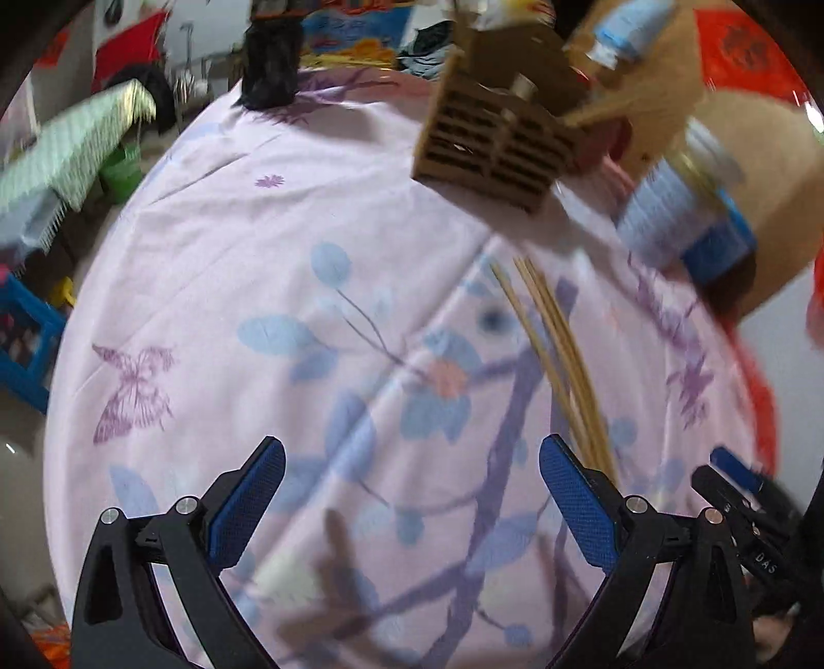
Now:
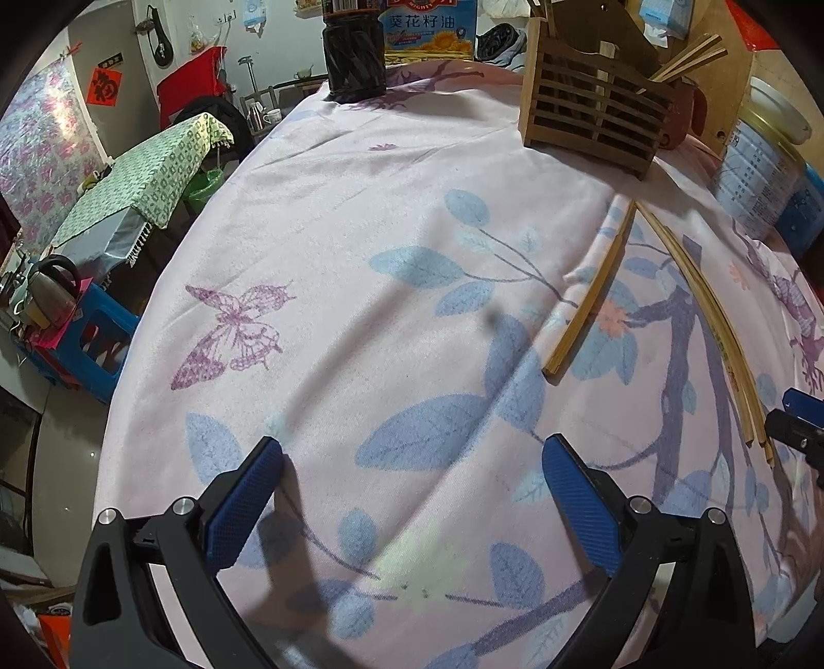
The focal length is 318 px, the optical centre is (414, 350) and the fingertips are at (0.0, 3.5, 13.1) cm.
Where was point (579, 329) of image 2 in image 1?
[414, 394]
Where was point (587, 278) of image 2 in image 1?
[433, 339]
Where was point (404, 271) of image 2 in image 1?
[264, 340]
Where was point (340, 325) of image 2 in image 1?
[214, 392]
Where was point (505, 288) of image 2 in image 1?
[348, 358]
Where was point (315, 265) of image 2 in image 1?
[194, 329]
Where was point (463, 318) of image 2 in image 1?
[309, 388]
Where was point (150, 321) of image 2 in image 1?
[67, 379]
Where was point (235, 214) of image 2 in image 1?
[128, 265]
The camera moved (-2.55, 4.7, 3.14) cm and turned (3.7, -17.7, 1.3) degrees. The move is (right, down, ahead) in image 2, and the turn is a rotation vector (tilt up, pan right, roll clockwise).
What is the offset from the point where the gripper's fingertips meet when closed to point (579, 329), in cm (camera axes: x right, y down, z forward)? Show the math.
Same point in image 1: (414, 394)
Lens distortion: large, but it mostly cancels out here
Without the rotation = (414, 394) rotated by (-3.7, 17.7, -1.3) degrees = (517, 417)
Disparity in y = 417 - 329 = 88 px
Pixels from centre = 417 - 350 = 67 px
Depth = (focal length · move down - pixels from centre · move ahead) / disparity = (318 · 4.7 - 67 · 3.14) / 88 = (1494.6 - 210.38) / 88 = 1284.22 / 88 = 14.6 cm
Right of the camera ≈ 8.5 cm
Down from the camera ≈ -1.1 cm
From the fingertips = (right, down, depth) - fingertips = (8.5, -1.1, 14.6) - (0.0, 3.5, 13.1) = (8.5, -4.6, 1.5) cm
Would the fingertips close on that exact spot? no
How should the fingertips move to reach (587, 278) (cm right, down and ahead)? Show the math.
Same point in image 1: (433, 339)
Lens distortion: too large to triangulate
Depth ≈ 15.9 cm
Right of the camera ≈ 10.0 cm
Down from the camera ≈ -4.1 cm
From the fingertips = (right, down, depth) - fingertips = (10.0, -4.1, 15.9) - (0.0, 3.5, 13.1) = (10.0, -7.6, 2.8) cm
Would the fingertips close on that exact spot? no
